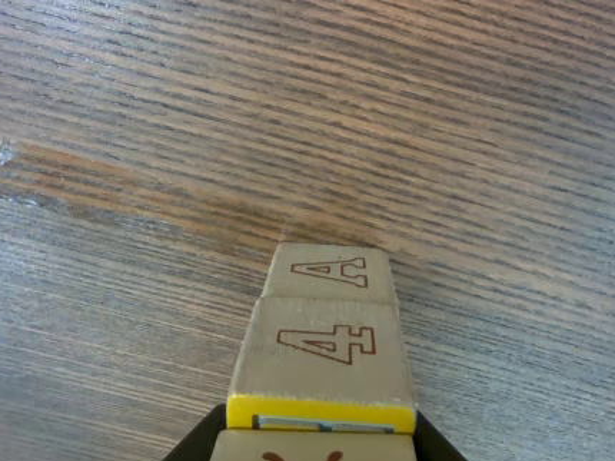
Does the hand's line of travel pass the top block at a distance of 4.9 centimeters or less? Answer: yep
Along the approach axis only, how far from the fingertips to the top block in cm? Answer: about 2.6 centimeters
